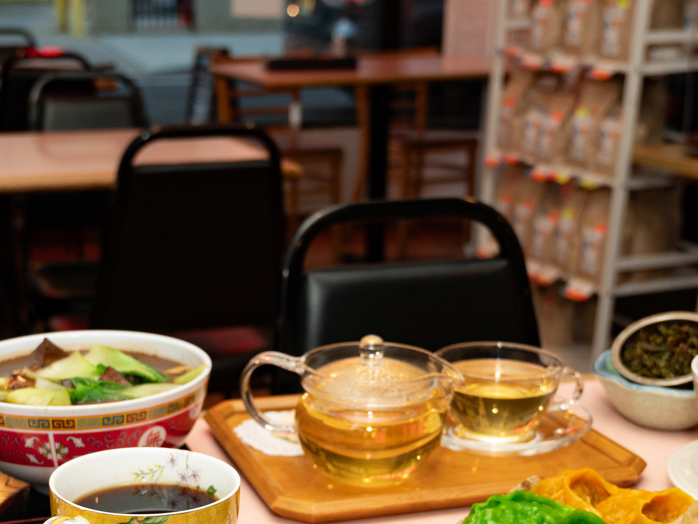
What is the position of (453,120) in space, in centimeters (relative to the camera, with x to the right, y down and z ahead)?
(57, -76, 604)

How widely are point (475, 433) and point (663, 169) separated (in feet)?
7.33

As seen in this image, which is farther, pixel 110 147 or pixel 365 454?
pixel 110 147

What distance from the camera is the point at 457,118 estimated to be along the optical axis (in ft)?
19.9

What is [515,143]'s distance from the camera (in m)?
3.72

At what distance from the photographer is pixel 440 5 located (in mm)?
6057

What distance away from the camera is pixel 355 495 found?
0.96m

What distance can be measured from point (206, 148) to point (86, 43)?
2.56 meters

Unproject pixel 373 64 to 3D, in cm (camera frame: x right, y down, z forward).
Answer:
(11, -92, 527)

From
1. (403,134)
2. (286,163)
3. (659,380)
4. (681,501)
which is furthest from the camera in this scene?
(403,134)

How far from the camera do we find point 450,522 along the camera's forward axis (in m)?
0.94

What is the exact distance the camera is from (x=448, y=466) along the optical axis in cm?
104

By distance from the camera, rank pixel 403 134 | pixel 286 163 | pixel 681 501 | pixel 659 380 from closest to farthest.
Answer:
pixel 681 501 < pixel 659 380 < pixel 286 163 < pixel 403 134

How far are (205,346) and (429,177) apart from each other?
376 cm

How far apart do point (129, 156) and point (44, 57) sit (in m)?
2.25

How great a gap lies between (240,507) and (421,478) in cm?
19

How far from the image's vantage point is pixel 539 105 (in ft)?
12.0

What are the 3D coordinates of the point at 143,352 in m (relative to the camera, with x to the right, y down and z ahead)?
(-0.21, 0.09, 1.10)

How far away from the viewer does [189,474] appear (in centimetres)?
78

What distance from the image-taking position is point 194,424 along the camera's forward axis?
3.43ft

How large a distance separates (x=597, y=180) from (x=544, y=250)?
0.41 m

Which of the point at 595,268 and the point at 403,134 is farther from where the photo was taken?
the point at 403,134

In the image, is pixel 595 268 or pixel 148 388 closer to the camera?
pixel 148 388
